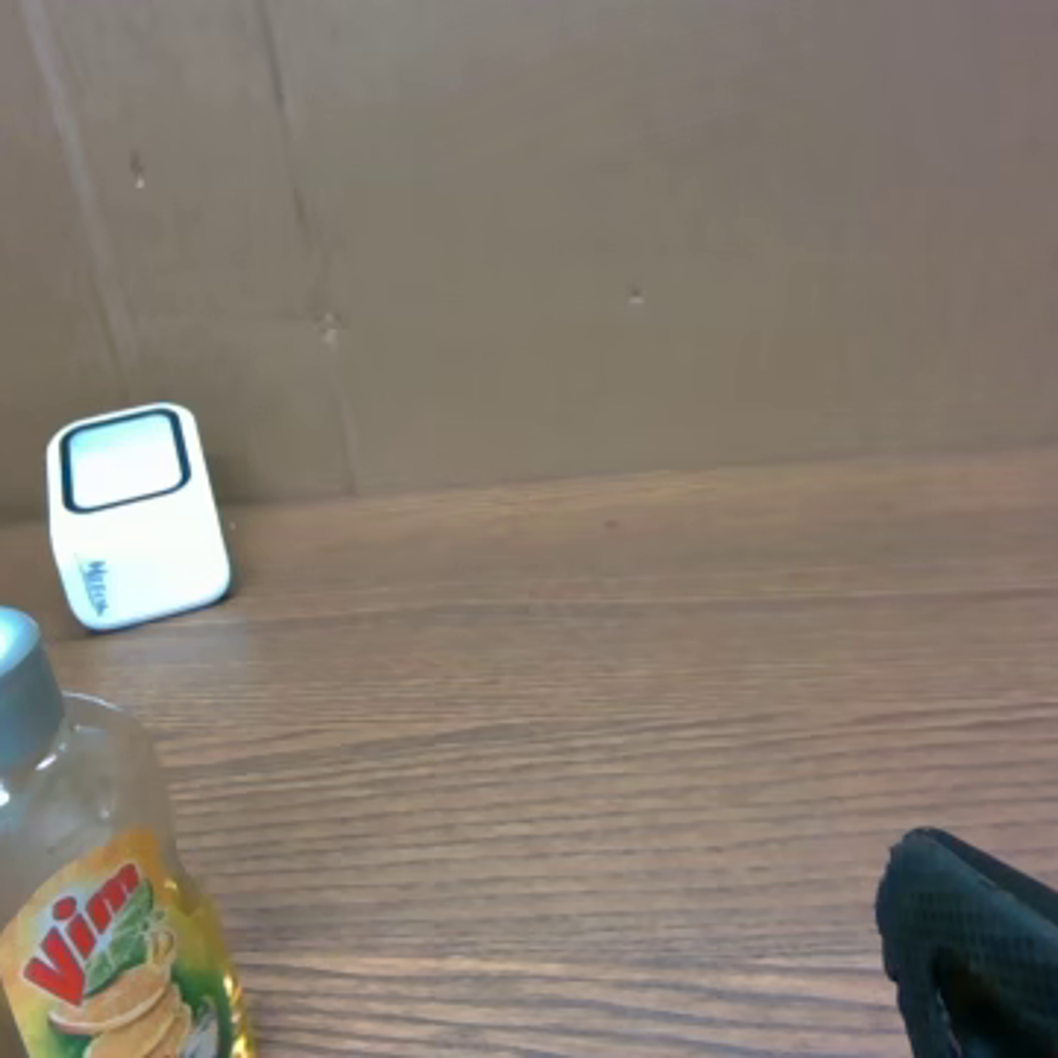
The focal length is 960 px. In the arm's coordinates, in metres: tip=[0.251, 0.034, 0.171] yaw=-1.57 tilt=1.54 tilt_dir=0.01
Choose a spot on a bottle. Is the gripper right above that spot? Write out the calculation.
Bottle: pixel (72, 921)
Where the gripper would land: below the image
Gap right in the image ≈ -0.093 m
Gap up in the image ≈ 0.079 m
Image right, in the arm's axes = (cos(yaw), sin(yaw)) = (cos(-1.57), sin(-1.57)) = (0.001, -1.000)
Image up, in the arm's axes = (-sin(yaw), cos(yaw)) = (1.000, 0.001)
Move = gap right × image right + gap up × image up = -0.093 × (0.001, -1.000) + 0.079 × (1.000, 0.001) = (0.079, 0.093) m
Target = tip + move = (0.251, 0.034) + (0.079, 0.093) = (0.330, 0.127) m
Distance to move = √(0.079² + 0.093²) = 0.122 m
Lined up (within 0.02 m)? 0.122 ≥ 0.02, so no
